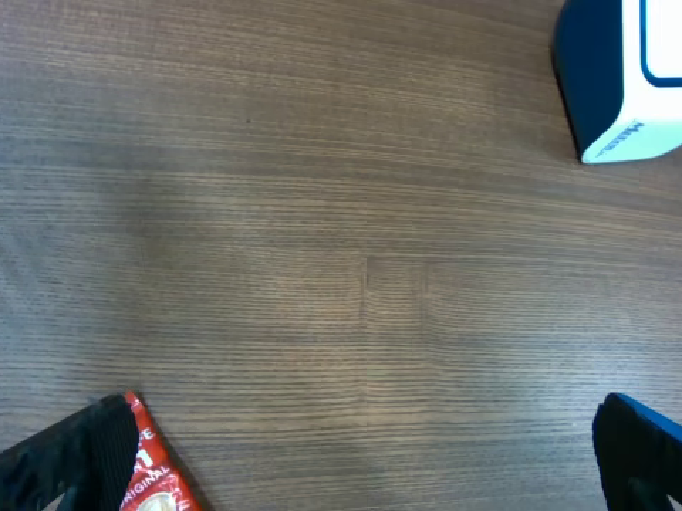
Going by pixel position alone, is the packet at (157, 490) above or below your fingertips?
Below
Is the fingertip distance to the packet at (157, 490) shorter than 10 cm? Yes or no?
No
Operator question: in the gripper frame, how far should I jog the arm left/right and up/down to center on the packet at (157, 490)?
9.5 cm to the left, 11.3 cm down
